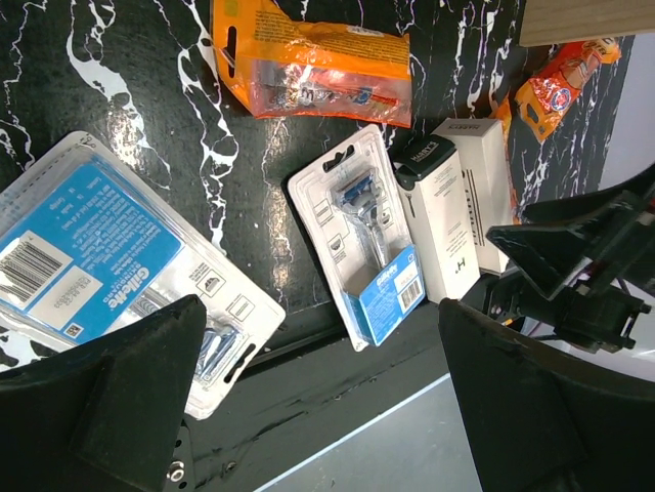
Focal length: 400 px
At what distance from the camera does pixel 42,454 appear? 63 mm
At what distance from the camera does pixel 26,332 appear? 214 mm
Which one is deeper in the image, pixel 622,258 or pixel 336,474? pixel 336,474
